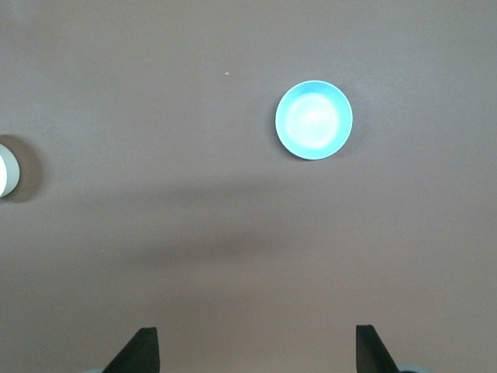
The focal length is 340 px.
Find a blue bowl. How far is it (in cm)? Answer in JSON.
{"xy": [314, 120], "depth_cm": 56.1}
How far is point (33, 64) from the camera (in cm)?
55.4
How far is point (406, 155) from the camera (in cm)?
57.1
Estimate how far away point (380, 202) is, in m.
0.589
